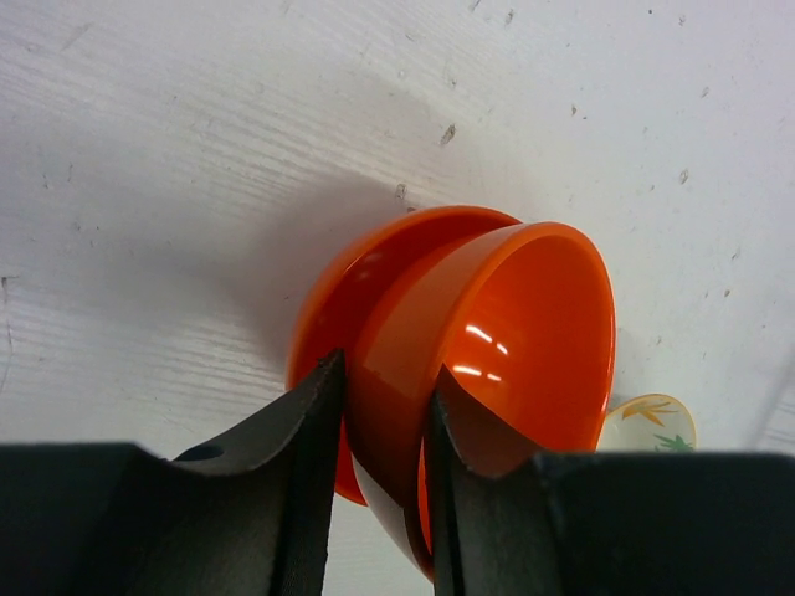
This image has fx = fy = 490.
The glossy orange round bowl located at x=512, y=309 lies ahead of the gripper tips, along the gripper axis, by 4.1 centimetres.
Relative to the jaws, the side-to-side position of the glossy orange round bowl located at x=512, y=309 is 4.9 centimetres right.
